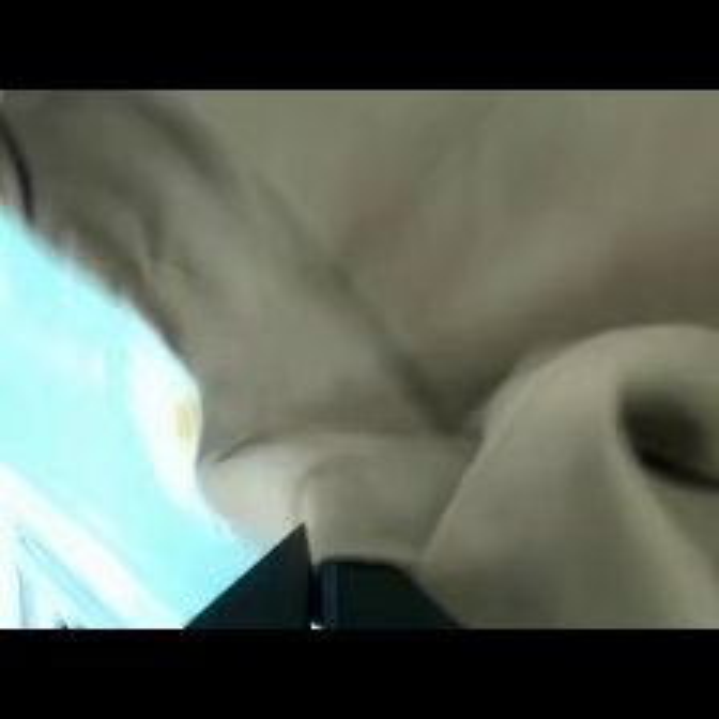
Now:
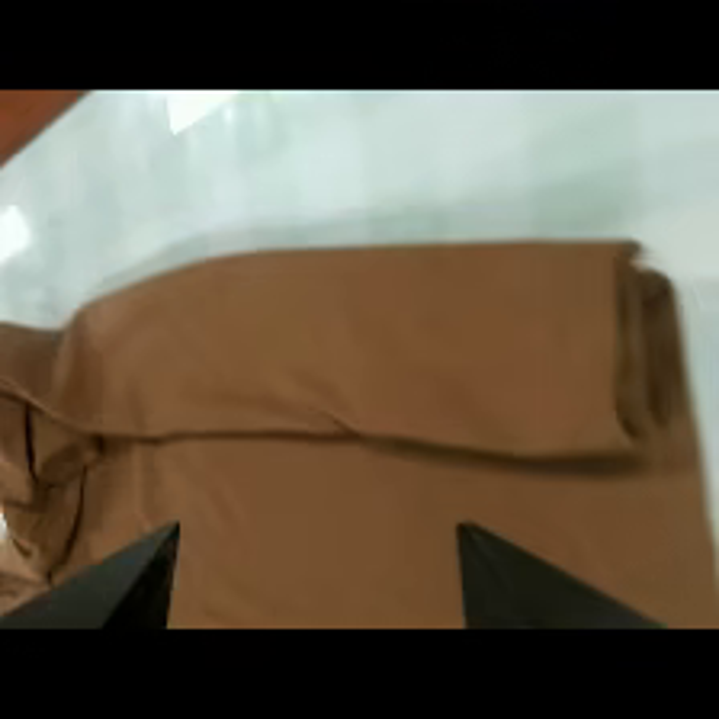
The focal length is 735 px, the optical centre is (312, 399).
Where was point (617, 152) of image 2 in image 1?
out of view
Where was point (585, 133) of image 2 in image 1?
out of view
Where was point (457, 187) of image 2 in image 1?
out of view
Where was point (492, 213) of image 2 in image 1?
out of view
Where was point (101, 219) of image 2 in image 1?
out of view
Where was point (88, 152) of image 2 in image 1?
out of view
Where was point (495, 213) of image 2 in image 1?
out of view
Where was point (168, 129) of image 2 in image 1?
out of view
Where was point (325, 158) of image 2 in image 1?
out of view
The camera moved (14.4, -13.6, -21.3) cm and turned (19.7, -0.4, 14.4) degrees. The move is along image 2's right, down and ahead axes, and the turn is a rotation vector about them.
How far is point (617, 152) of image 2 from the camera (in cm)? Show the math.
In image 1: out of view, so can't triangulate
Depth by eye ≈ 24.3 cm
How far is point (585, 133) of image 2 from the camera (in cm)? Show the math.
In image 1: out of view, so can't triangulate
Depth by eye ≈ 24.8 cm
